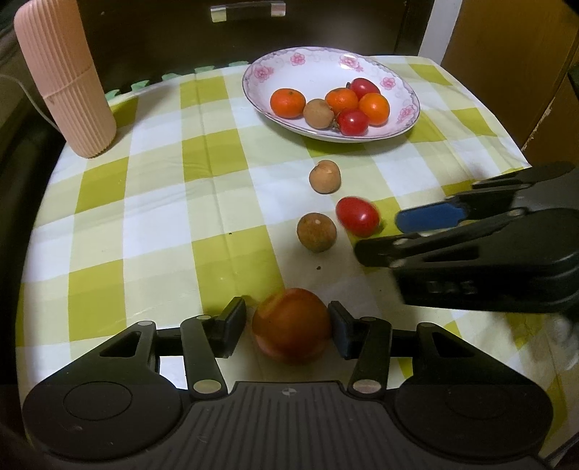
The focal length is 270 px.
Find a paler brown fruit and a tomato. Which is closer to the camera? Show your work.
Paler brown fruit: at (318, 115), depth ≈ 21.9 cm
Tomato: at (358, 216), depth ≈ 17.7 cm
Compare the depths: 17.7 < 21.9
Answer: tomato
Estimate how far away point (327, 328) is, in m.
0.13
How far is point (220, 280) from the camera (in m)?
0.17
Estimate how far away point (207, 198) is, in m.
0.20
